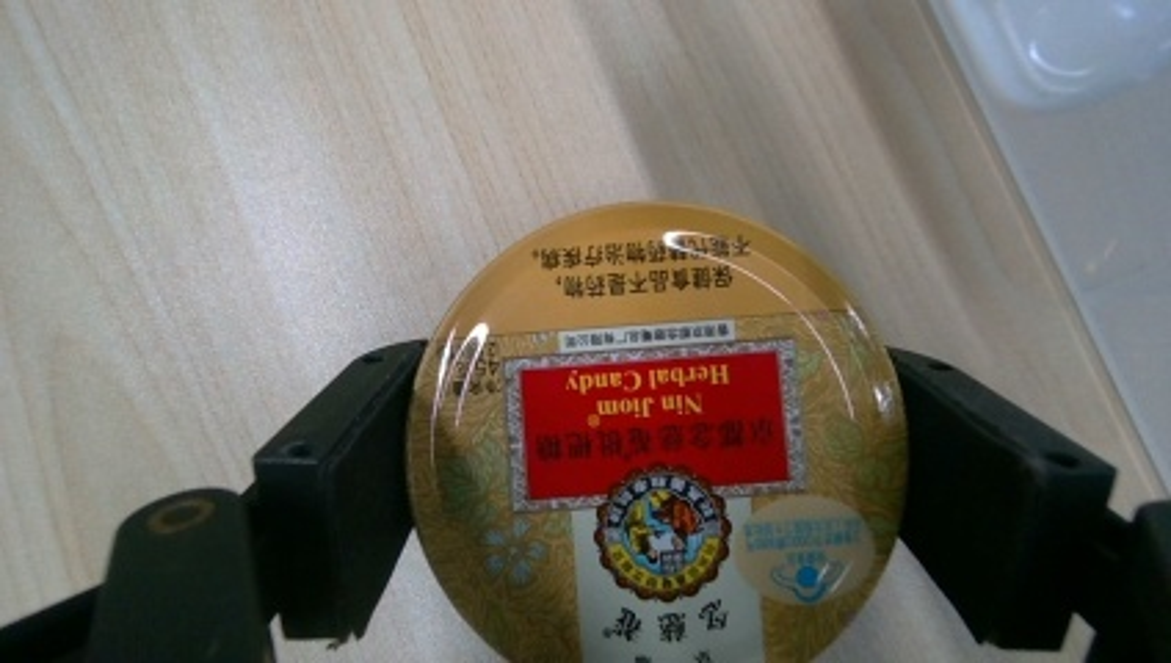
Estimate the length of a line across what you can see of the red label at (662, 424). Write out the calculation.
Physical span ≈ 3.1 cm
Edges: (522, 434), (781, 416)
Apparent span = √((781 - 522)² + (434 - 416)²) = 260 px
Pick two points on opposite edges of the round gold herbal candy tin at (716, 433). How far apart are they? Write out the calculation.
Physical span ≈ 6.0 cm
Edges: (410, 433), (904, 433)
Apparent span = 904 - 410 = 494 px
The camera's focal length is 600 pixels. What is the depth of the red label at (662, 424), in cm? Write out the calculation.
Distance from the camera = focal length · physical span / apparent span = 600 · 3.1 / 260 = 7.2 cm
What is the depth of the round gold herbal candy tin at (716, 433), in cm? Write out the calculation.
Distance from the camera = focal length · physical span / apparent span = 600 · 6.0 / 494 = 7.3 cm
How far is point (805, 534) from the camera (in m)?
0.071
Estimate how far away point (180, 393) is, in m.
0.107
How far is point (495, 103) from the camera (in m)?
0.110
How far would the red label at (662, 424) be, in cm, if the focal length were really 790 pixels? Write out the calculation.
Distance from the camera = focal length · physical span / apparent span = 790 · 3.1 / 260 = 9.4 cm
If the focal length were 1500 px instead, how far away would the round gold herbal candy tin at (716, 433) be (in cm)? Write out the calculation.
Distance from the camera = focal length · physical span / apparent span = 1500 · 6.0 / 494 = 18.2 cm
